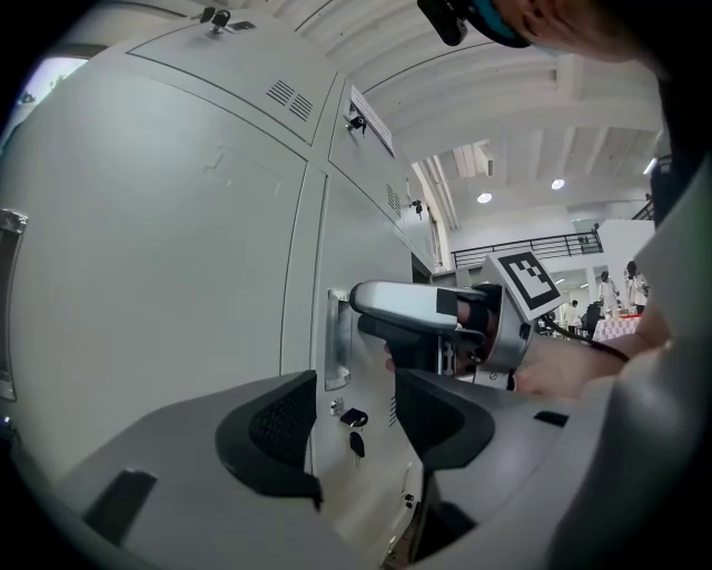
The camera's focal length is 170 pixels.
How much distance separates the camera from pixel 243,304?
I'd estimate 10.8 centimetres.
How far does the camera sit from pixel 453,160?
About 350.9 centimetres.
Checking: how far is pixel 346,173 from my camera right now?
Somewhere near 23.2 centimetres.
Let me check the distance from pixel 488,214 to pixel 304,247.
Looks like 695.5 centimetres.
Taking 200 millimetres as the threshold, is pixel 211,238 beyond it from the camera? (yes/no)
No
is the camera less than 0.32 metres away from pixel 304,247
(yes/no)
Yes
